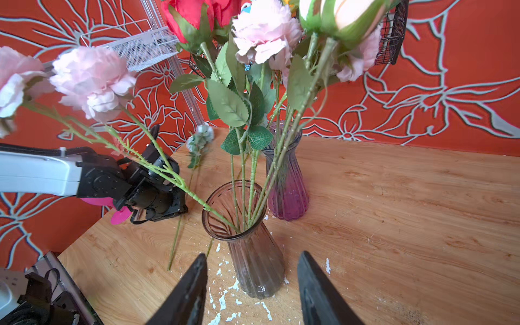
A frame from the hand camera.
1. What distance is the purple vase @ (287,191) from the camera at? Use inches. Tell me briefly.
About 16.4in.
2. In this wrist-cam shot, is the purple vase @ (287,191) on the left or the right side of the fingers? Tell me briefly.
Right, judging by the image.
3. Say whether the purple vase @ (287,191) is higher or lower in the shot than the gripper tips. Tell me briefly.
The purple vase @ (287,191) is higher in the shot.
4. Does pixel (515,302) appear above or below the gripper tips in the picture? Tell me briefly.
In the picture, pixel (515,302) is below the gripper tips.
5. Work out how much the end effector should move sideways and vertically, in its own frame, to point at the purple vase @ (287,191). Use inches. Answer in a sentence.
It's 2.9in to the right and 6.4in down.
